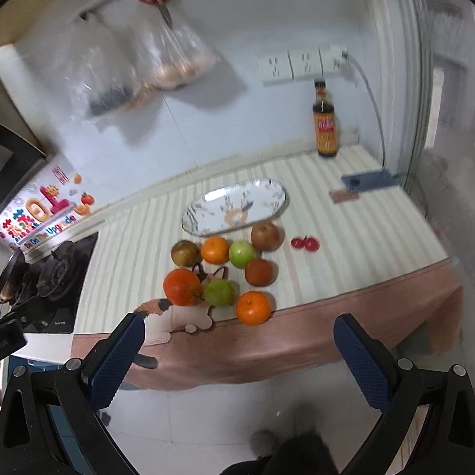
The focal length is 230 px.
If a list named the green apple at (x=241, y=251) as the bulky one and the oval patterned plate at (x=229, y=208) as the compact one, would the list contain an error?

yes

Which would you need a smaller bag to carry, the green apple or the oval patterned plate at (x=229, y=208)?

the green apple

